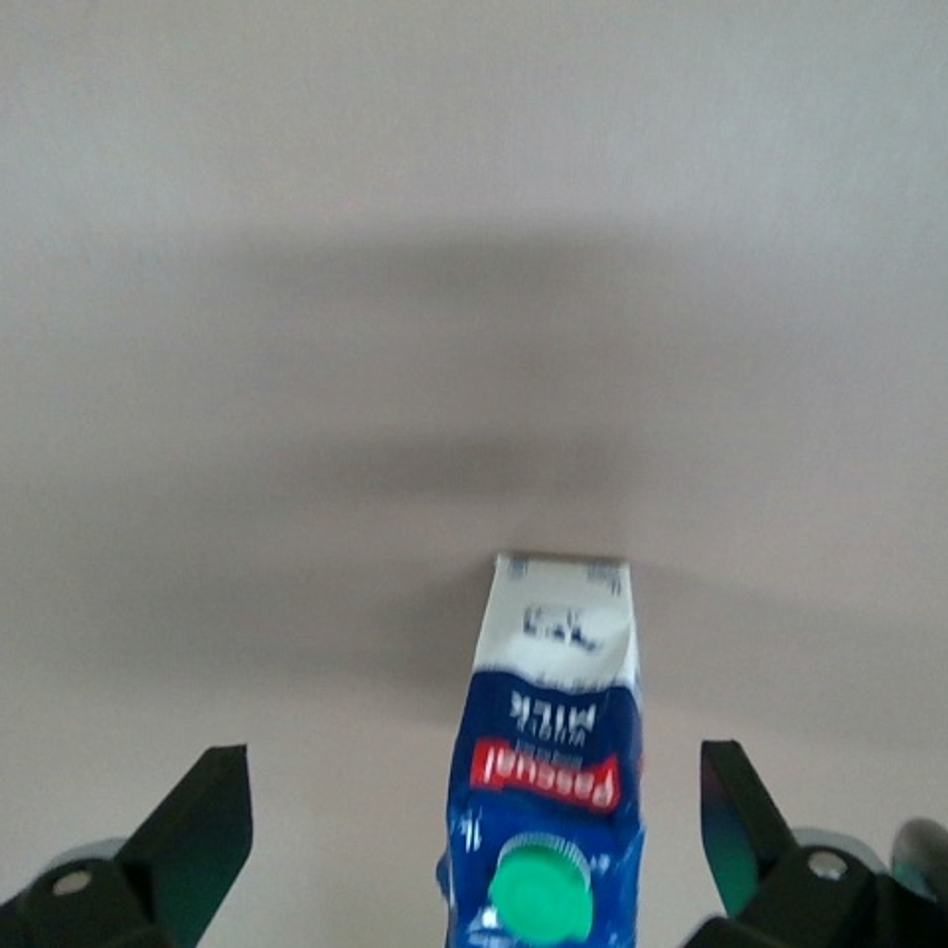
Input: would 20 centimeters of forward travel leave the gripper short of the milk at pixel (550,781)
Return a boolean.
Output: False
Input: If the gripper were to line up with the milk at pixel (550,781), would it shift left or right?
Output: right
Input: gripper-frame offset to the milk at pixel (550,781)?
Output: 2.0 centimeters right, 6.2 centimeters down, 10.4 centimeters forward
